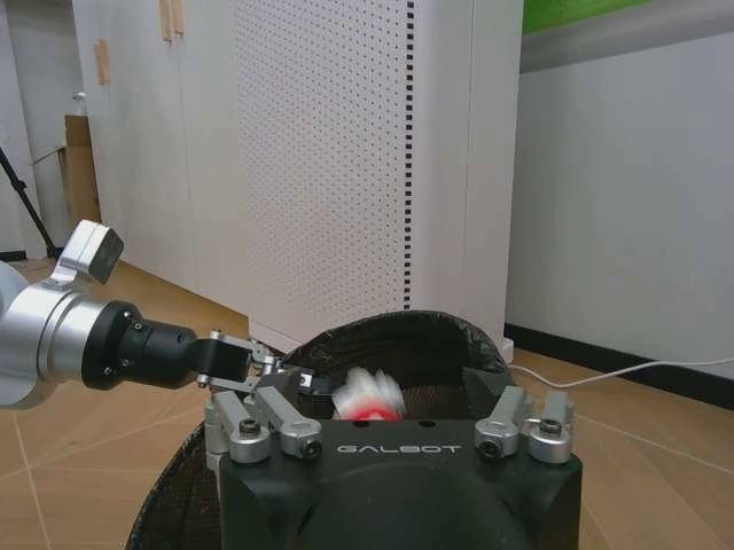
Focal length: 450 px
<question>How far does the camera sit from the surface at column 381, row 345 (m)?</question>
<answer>Looks like 0.352 m.</answer>
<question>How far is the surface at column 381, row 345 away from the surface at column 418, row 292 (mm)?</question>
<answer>They're about 372 mm apart.</answer>
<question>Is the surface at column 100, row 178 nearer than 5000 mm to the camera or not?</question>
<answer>Yes</answer>
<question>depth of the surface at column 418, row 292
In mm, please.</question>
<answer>Its depth is about 715 mm.</answer>
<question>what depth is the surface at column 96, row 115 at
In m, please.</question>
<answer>It's 2.068 m away.</answer>
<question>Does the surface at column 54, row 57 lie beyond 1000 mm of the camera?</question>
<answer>Yes</answer>
